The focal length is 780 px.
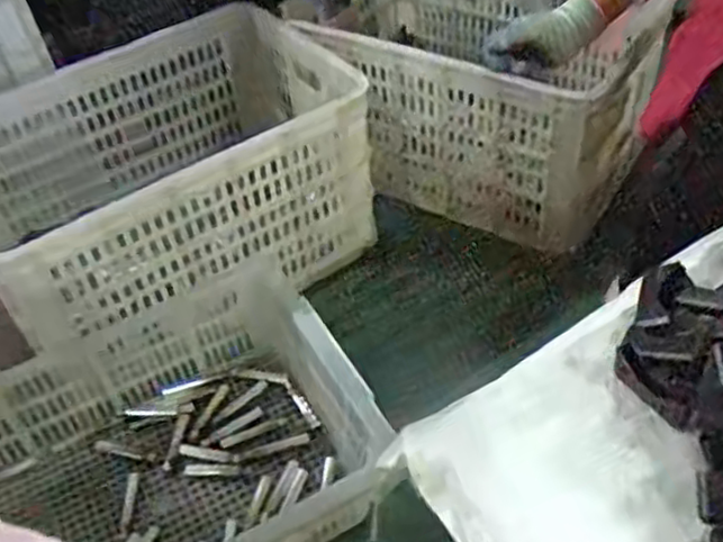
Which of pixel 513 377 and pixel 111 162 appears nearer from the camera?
pixel 513 377

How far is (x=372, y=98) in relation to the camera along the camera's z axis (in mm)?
1194

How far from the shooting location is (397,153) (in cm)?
125.0

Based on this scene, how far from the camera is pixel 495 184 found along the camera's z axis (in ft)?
3.966

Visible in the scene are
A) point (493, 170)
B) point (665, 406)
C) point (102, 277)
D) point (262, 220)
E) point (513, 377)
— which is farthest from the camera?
point (493, 170)

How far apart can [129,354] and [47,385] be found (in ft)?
0.334

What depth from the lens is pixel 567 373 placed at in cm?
51.7

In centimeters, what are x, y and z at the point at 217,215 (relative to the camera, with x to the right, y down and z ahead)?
(-18.4, -7.2, 100.7)

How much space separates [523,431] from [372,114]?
0.794 m

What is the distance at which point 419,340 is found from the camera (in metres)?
1.239

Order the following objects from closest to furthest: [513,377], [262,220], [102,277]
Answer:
[513,377]
[102,277]
[262,220]

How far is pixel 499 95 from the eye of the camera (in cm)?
108.2

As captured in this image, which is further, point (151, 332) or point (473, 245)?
point (473, 245)

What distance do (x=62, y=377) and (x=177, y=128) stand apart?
48.1 centimetres

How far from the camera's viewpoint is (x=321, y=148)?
1.064m

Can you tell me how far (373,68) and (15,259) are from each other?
1.881 ft

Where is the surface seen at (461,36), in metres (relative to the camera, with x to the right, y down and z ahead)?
(0.186, -0.435, 1.439)

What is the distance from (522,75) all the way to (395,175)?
296 millimetres

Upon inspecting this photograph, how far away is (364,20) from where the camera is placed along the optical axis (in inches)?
57.21

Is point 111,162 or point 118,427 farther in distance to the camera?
point 111,162

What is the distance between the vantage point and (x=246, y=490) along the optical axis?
0.936m

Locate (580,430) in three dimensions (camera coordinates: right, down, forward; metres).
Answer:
(0.140, 0.101, 0.490)

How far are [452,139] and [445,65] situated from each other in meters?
0.134
